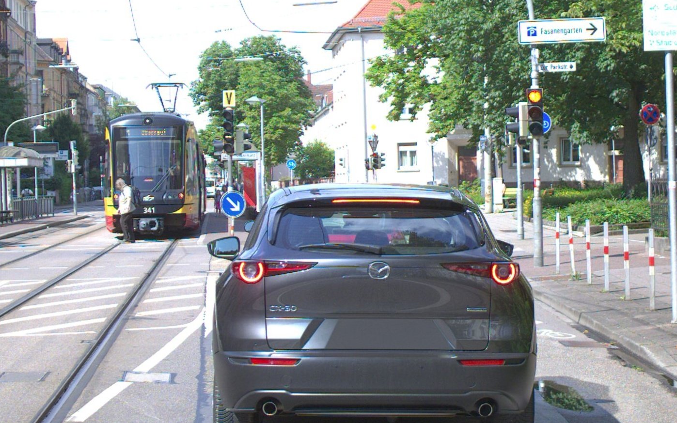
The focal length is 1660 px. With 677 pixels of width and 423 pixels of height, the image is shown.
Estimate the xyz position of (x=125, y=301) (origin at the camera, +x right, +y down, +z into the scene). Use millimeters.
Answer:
(-2722, 1136, 21227)

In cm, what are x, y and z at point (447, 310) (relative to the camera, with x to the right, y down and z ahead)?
(57, 52, 866)

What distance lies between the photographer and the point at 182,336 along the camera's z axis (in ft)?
54.0

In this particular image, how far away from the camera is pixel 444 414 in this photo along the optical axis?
340 inches

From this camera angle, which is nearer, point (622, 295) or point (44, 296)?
point (622, 295)

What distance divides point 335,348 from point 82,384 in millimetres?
4852

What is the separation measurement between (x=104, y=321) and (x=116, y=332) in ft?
4.29

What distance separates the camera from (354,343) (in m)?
8.78

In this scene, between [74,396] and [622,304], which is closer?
[74,396]

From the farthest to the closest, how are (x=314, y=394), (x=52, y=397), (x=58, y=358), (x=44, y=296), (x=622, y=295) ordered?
(x=44, y=296), (x=622, y=295), (x=58, y=358), (x=52, y=397), (x=314, y=394)

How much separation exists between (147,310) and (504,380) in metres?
11.4

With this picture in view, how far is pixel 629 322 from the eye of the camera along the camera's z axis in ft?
58.3

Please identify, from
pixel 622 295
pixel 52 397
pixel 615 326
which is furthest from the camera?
pixel 622 295

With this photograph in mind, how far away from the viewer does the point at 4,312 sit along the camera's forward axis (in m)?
19.7

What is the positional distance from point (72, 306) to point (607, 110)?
31.8 meters

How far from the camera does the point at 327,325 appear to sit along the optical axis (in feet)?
28.4

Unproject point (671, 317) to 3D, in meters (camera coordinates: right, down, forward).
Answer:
(3.56, 1.12, 17.78)

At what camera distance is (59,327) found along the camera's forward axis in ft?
57.2

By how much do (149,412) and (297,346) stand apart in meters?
2.55

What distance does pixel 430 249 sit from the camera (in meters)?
9.41

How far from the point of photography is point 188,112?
47.6 meters

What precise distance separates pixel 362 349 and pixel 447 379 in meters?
0.50

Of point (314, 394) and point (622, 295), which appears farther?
point (622, 295)
